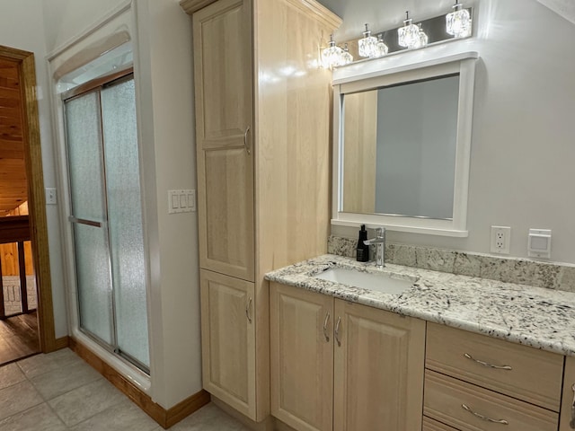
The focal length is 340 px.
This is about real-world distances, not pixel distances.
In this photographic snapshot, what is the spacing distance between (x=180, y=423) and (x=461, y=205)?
182 cm

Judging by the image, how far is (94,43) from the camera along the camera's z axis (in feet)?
6.44

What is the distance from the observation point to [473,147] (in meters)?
1.54

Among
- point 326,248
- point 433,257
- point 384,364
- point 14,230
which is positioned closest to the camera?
point 384,364

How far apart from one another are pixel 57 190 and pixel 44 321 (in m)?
0.97

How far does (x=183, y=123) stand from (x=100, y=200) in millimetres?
914

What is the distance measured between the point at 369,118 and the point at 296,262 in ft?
2.88

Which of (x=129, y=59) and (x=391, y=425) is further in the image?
(x=129, y=59)

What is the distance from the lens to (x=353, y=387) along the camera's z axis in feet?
4.48

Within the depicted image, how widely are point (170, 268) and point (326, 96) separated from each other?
1.25m

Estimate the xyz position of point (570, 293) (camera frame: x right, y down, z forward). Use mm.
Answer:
(1105, 304, 1332)

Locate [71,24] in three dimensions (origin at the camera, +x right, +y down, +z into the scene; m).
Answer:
(-1.37, -1.21, 2.17)

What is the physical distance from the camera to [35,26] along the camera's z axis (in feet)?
7.86

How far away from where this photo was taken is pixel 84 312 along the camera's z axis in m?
2.55

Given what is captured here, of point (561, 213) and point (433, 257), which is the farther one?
point (433, 257)

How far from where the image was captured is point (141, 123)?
1673 mm

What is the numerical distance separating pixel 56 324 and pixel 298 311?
2.15 m

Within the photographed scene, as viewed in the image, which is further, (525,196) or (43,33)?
(43,33)

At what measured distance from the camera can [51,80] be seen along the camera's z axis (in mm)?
2438

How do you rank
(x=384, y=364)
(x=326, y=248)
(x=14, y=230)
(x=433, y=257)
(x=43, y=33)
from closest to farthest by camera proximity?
(x=384, y=364), (x=433, y=257), (x=326, y=248), (x=43, y=33), (x=14, y=230)

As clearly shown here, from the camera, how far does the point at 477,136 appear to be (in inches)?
60.3

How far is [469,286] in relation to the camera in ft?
4.62

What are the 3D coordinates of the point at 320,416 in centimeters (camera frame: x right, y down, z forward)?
(14, 88, 149)
